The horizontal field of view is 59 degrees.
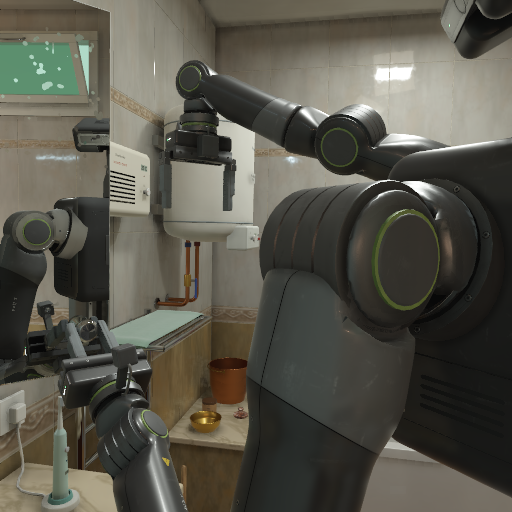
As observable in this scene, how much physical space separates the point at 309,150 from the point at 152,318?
1.004 metres

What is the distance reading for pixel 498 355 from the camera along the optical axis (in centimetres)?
32.5

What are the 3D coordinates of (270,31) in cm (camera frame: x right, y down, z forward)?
(8.3, -128.5, 260.2)

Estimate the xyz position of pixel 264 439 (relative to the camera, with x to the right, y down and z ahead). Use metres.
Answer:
(0.005, 0.116, 0.287)

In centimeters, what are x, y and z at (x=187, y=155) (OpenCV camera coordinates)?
(-11.7, -17.1, 77.4)

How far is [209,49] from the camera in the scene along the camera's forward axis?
2.564m

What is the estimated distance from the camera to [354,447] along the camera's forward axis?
270mm

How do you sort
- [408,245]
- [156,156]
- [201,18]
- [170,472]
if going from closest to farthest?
1. [408,245]
2. [170,472]
3. [156,156]
4. [201,18]

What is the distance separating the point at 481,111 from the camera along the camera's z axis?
7.906 ft

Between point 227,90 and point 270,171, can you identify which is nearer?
point 227,90

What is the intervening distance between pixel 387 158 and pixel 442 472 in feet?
5.552

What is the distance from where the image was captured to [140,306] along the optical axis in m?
1.800

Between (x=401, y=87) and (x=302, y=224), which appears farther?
(x=401, y=87)

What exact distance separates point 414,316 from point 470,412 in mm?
109

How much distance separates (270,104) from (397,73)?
205.0cm

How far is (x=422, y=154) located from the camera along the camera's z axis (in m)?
0.389

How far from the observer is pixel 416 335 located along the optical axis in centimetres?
34.5

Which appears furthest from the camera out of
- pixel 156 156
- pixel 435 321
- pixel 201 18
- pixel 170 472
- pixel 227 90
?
pixel 201 18

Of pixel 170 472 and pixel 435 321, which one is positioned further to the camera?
pixel 170 472

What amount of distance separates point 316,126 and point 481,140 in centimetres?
209.1

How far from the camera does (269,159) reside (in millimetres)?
2644

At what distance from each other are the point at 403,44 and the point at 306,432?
2645mm

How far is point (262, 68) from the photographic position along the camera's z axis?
2623 millimetres
